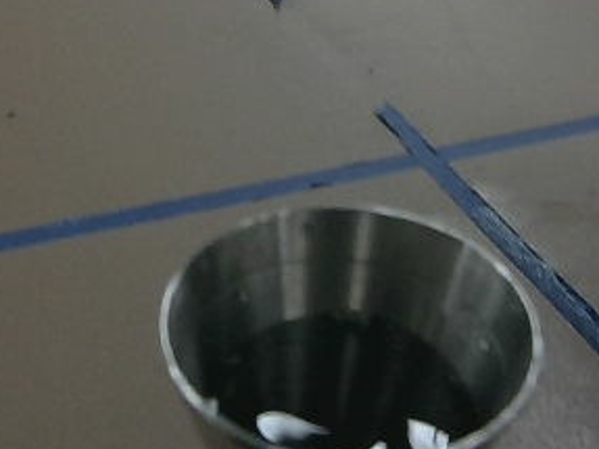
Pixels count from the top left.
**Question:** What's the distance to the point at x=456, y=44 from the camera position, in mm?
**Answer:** 488 mm.

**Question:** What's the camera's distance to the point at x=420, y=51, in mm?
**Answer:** Its depth is about 482 mm.

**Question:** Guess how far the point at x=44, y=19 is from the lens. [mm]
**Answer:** Estimated at 501 mm.

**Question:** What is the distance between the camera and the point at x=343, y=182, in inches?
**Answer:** I'd say 14.8 in.

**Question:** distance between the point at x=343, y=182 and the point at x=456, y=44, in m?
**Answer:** 0.148 m

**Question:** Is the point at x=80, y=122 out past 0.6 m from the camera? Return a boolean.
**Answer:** False

